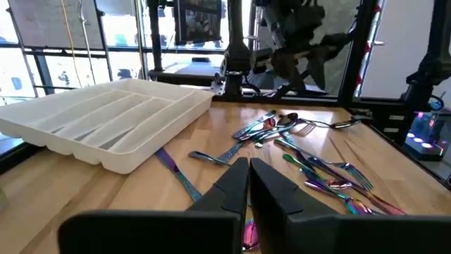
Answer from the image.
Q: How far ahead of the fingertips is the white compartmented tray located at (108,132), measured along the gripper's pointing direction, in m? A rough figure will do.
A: about 0.31 meters
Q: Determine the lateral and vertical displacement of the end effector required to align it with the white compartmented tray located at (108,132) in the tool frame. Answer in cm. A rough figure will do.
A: 24 centimeters to the left, 10 centimeters down
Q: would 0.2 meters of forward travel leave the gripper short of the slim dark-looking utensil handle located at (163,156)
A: yes
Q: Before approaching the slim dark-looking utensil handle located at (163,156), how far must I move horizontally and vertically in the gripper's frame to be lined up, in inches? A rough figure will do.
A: 5 inches to the left, 6 inches down
